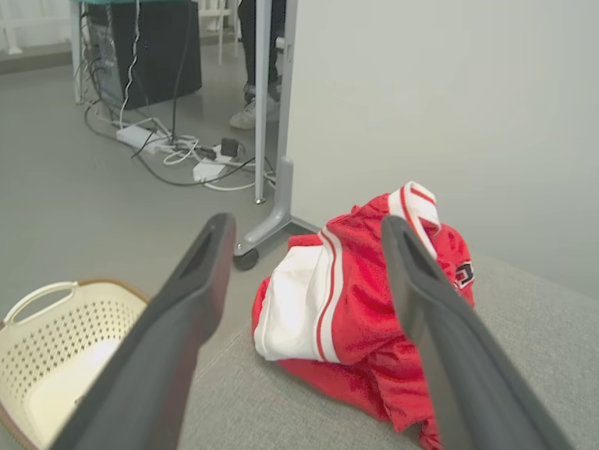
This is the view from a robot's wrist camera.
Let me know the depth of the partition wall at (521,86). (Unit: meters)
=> About 0.614 m
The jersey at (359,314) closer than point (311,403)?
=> Yes
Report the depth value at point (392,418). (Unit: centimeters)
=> About 27.2 cm
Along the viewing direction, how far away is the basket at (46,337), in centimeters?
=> About 68.7 cm
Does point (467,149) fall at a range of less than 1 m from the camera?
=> Yes
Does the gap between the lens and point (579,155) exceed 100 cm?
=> No
